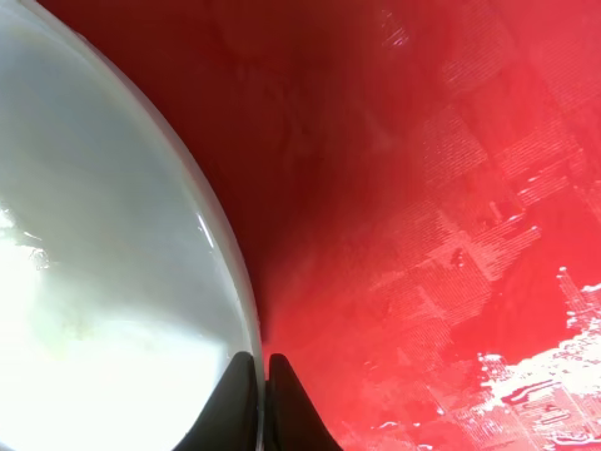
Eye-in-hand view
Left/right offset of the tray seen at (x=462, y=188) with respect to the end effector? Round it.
4 centimetres to the right
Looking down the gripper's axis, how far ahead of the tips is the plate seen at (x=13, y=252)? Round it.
3 centimetres
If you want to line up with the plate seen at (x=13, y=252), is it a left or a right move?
left
